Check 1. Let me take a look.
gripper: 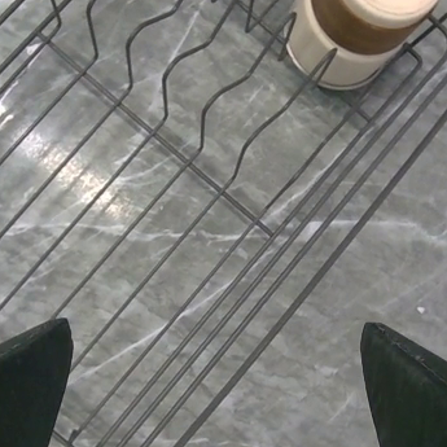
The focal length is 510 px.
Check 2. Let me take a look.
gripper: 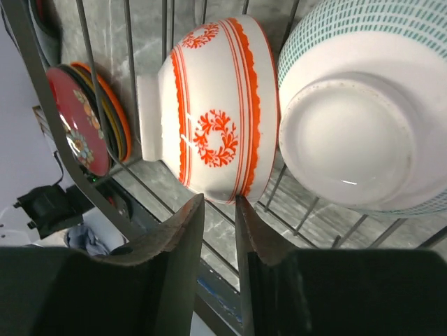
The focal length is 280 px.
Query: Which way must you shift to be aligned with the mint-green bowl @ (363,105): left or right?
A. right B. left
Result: A
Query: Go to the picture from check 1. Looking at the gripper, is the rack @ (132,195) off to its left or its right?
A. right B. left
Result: B
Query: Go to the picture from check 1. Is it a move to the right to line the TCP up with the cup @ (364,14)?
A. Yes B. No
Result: A
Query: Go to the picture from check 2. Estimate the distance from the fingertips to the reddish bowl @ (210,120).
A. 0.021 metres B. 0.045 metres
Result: B
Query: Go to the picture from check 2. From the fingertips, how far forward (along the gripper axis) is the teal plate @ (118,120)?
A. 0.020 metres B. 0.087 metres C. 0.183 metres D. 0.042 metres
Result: C
